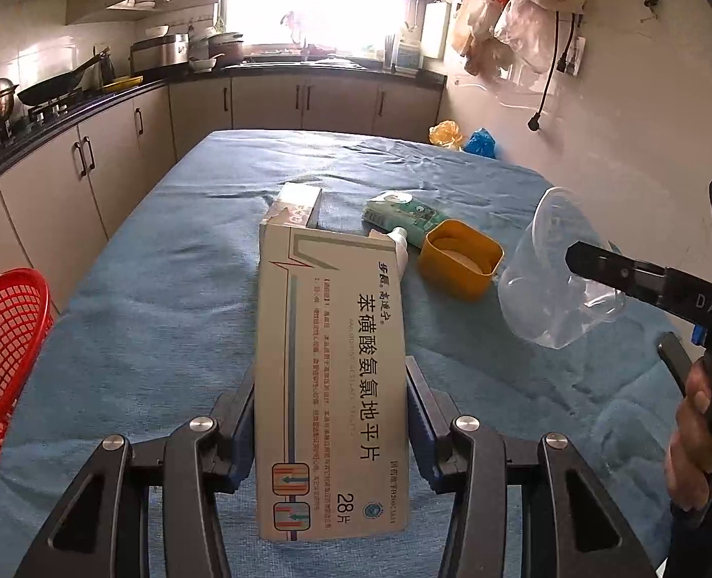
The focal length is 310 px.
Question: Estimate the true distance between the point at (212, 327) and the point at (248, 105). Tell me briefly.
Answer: About 1548 millimetres.

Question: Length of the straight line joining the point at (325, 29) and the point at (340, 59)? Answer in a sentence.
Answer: The distance is about 319 millimetres.

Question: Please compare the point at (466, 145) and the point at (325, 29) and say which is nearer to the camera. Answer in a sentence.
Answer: Pretty sure it's the point at (466, 145).

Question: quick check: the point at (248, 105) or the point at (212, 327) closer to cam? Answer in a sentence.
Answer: That's the point at (212, 327).

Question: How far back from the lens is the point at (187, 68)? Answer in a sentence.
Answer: The camera is 1183 millimetres from the point at (187, 68).

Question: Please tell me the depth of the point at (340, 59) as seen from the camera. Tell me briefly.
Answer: Maybe 1469 millimetres.

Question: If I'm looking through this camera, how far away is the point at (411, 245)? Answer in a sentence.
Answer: Its depth is about 288 millimetres.

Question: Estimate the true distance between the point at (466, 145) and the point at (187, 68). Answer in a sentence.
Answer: It comes to 1478 millimetres.

